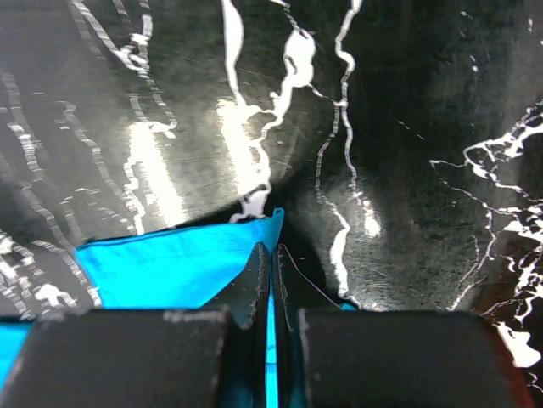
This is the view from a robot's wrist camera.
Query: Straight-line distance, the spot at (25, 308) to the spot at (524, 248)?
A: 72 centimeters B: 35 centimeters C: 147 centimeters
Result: B
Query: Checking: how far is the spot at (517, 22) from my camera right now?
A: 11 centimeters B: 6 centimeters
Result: A
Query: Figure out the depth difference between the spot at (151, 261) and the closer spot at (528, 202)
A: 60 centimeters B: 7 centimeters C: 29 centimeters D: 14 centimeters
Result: B
